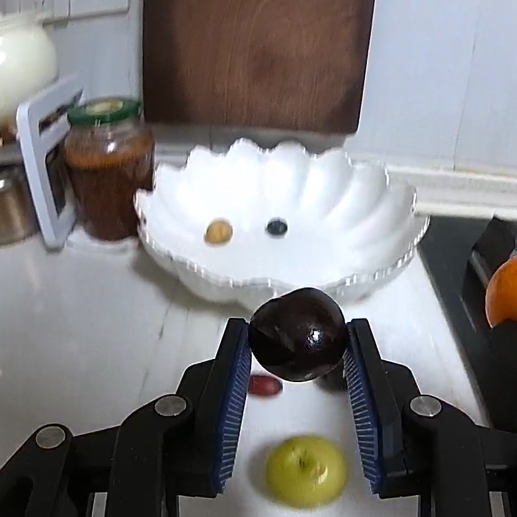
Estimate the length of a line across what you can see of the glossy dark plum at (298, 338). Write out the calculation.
True size: about 2.7 cm
Edge pixels: (283, 295), (314, 379)
Size in the image = sqrt((314 - 283)^2 + (379 - 295)^2) = 90 px
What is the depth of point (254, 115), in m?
0.477
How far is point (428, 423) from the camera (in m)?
0.068
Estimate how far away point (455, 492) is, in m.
0.049
